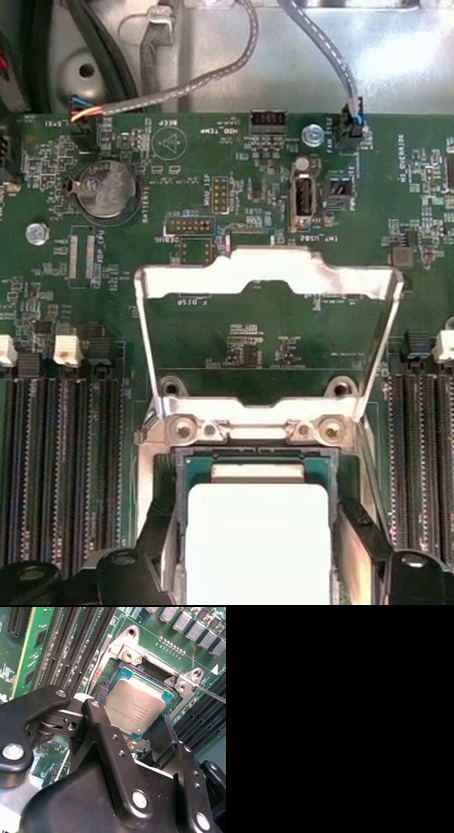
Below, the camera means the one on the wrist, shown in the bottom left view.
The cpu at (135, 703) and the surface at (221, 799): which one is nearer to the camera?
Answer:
the surface at (221, 799)
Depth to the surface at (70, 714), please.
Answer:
~10.4 centimetres
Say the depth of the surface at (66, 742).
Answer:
~18.6 centimetres
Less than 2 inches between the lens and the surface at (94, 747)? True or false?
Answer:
false
